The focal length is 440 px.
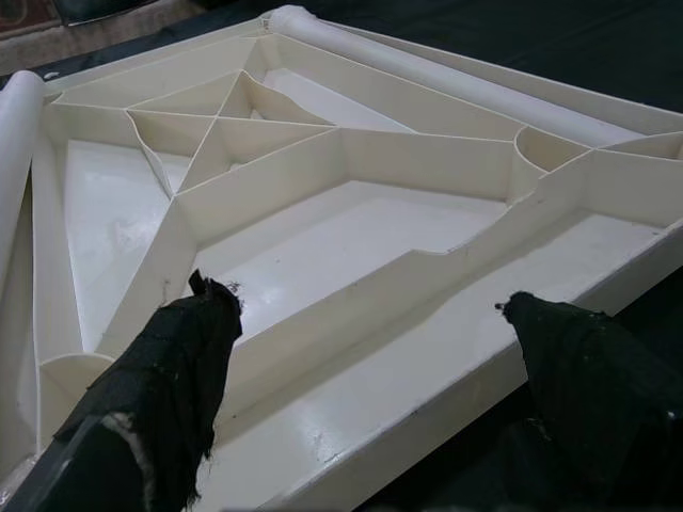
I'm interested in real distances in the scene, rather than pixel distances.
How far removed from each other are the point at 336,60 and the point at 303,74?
0.058 meters

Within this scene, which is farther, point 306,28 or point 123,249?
point 306,28

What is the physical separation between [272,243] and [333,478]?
0.137m

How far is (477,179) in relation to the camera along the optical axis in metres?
0.220

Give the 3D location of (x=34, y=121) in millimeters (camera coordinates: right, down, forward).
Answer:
(-221, -96, 308)

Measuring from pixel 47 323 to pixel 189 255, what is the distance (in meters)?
0.074

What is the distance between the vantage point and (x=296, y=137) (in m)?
0.267

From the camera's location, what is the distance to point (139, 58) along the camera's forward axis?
1.445ft

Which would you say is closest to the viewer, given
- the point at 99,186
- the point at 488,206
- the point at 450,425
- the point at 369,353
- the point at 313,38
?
the point at 450,425

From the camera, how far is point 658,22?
0.386 metres

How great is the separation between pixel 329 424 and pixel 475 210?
12.7 centimetres

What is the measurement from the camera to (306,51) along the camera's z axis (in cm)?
38.9

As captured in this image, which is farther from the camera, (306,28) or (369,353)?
(306,28)

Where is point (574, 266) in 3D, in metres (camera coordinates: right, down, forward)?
(0.092, 0.004, 0.176)

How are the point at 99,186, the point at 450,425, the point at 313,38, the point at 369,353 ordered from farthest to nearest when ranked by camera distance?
the point at 313,38
the point at 99,186
the point at 369,353
the point at 450,425

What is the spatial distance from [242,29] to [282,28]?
0.063m

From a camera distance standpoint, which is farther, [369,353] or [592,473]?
[369,353]

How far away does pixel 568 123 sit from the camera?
221mm

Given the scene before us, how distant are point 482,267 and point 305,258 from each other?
0.083 metres

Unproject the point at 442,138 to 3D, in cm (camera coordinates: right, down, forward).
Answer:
(4.8, -5.9, 21.9)

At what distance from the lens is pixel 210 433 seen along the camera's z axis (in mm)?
80

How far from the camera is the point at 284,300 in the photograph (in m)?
0.191

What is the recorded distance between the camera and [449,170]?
0.226m
